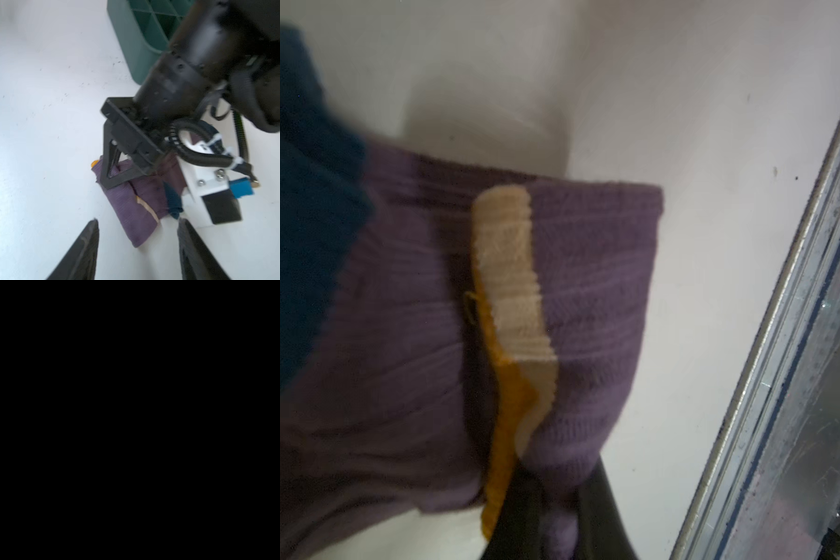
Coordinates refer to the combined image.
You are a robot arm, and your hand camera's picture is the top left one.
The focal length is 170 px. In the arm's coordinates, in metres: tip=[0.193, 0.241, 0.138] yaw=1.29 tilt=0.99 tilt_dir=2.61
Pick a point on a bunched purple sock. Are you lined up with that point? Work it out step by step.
Bunched purple sock: pixel (134, 208)
Where the gripper would land if it went straight down: (94, 228)
Error right in the image ≈ 0.042 m
Error up in the image ≈ 0.020 m
Image right, in the arm's axes = (cos(yaw), sin(yaw)) = (cos(1.29), sin(1.29)) = (0.277, 0.961)
Image up, in the arm's axes = (-sin(yaw), cos(yaw)) = (-0.961, 0.277)
Move = error right * image right + error up * image up = 0.042 * (0.277, 0.961) + 0.020 * (-0.961, 0.277) = (-0.008, 0.046) m
Goal = tip + move = (0.193, 0.241) + (-0.008, 0.046) = (0.185, 0.287) m
Length of the move = sqrt((-0.008)^2 + 0.046^2) = 0.047 m
Lined up (within 0.02 m)? 0.047 >= 0.02, so no
